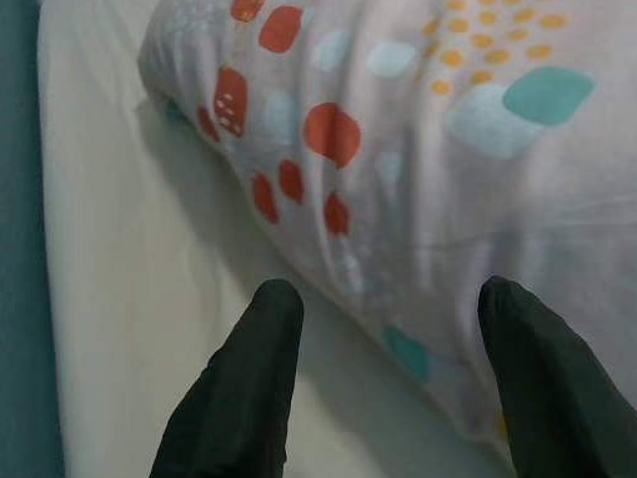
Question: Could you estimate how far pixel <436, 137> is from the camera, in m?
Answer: Roughly 0.178 metres.

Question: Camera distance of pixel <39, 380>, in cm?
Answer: Roughly 33.6 centimetres.

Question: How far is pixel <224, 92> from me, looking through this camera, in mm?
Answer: Roughly 289 millimetres.

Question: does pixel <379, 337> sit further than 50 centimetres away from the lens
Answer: No.

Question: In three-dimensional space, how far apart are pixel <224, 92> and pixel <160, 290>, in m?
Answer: Roughly 0.160 metres.

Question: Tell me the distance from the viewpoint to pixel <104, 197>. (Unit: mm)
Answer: Roughly 455 millimetres.

